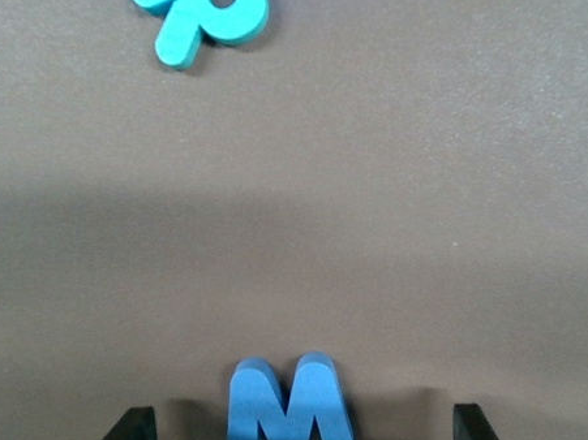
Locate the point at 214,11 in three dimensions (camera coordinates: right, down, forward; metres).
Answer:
(-0.021, -0.056, 0.138)

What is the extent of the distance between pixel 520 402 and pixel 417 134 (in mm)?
90

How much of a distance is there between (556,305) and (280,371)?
0.09 metres

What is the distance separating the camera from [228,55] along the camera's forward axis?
146 millimetres

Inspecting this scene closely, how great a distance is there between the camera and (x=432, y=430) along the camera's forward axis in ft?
0.51

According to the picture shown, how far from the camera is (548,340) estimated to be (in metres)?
0.15

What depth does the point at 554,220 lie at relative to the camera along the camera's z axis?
0.474 ft

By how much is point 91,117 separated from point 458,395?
13.8 centimetres

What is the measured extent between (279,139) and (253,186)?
16mm

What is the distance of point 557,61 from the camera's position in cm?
14.0

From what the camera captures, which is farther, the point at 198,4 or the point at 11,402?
the point at 11,402

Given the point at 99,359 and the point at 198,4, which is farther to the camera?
the point at 99,359

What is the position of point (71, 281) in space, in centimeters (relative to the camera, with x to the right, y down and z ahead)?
(-6.7, 1.9, 15.7)

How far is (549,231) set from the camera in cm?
14.5

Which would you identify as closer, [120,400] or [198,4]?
[198,4]

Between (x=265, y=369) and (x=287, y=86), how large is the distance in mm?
84

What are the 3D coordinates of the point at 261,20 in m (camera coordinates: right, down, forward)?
(-0.009, -0.054, 0.138)

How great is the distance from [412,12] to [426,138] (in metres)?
0.04

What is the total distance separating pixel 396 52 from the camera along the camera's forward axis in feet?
0.47

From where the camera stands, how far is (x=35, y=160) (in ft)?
0.50

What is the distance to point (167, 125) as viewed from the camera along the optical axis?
150mm
